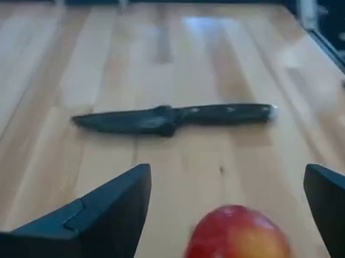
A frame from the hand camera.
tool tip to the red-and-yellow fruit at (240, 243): 49 millimetres
